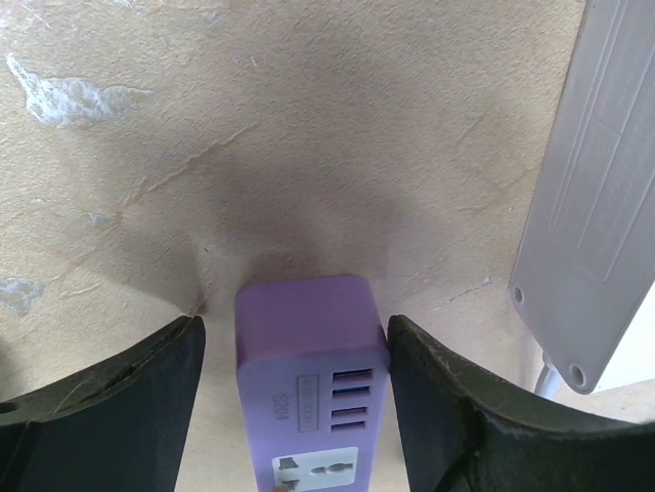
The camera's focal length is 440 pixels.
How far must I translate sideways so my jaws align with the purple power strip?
Right by 0.6 cm.
